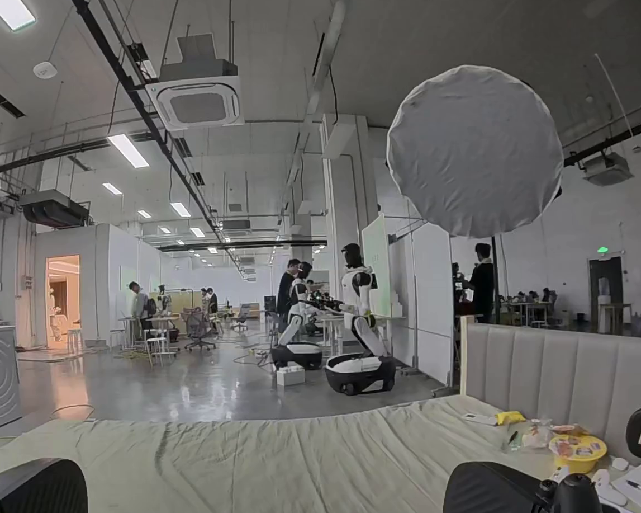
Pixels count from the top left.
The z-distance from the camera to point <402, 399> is 2.8 meters.
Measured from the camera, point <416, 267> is 3.9 meters away.
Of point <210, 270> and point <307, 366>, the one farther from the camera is point <210, 270>.
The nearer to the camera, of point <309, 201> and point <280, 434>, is point <280, 434>.
